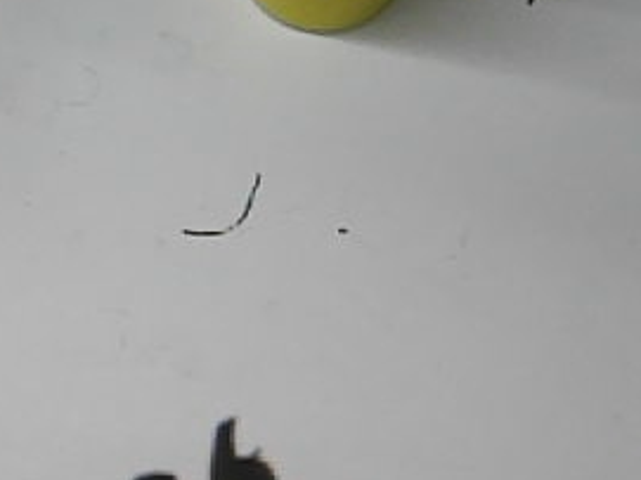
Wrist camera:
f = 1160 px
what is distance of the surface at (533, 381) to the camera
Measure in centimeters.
Depth: 39.4 centimeters.
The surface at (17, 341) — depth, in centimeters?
Roughly 37.9 centimeters from the viewpoint.
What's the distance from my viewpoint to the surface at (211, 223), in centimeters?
It's 40.8 centimeters away.
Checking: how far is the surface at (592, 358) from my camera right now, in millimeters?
It's 401 millimeters away.
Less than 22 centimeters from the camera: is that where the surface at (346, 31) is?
no
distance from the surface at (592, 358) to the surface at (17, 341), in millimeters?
Looks like 191 millimeters.
